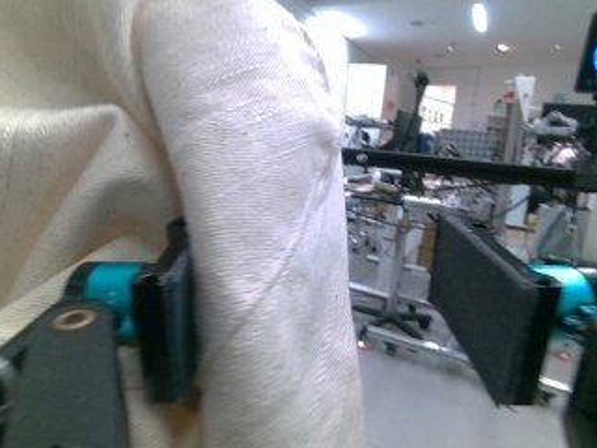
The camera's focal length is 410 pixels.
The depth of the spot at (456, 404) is 176.6 cm.
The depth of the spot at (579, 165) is 77.3 cm.
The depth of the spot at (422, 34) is 551.6 cm.
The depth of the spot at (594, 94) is 68.9 cm.
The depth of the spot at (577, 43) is 500.5 cm.
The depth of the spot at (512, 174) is 84.3 cm.
